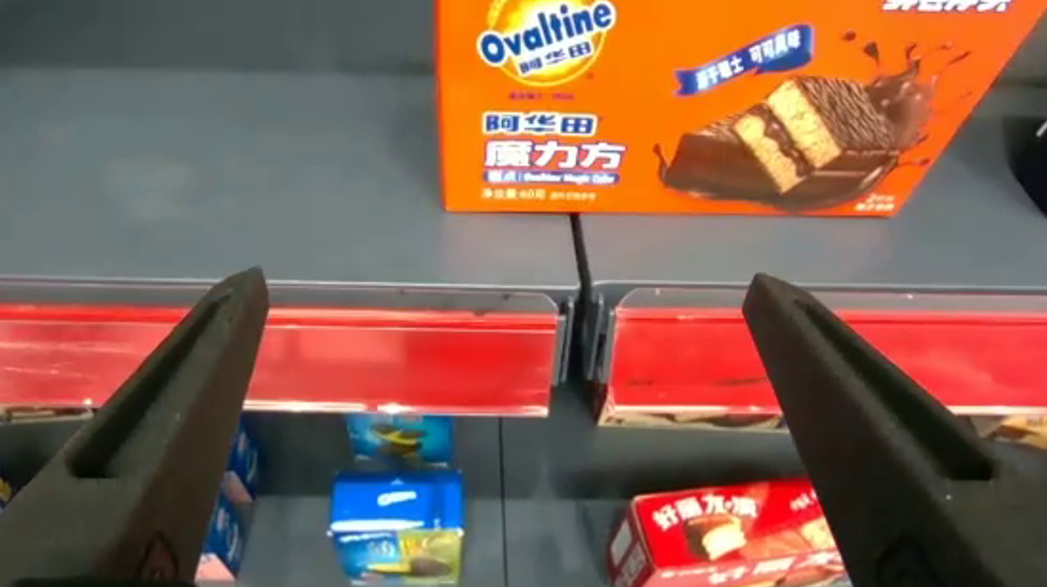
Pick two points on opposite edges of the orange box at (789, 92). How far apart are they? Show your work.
Physical span ~ 17.5 cm
Edges: (437, 92), (986, 92)
Span in the image = 986 - 437 = 549 px
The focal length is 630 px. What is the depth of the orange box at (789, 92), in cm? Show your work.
Distance from the camera = focal length * physical span / span in the image = 630 * 17.5 / 549 = 20.1 cm
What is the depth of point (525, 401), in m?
0.233
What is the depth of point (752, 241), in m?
0.231
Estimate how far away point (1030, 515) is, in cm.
7.2
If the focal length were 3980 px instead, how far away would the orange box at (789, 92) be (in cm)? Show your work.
Distance from the camera = focal length * physical span / span in the image = 3980 * 17.5 / 549 = 126.9 cm
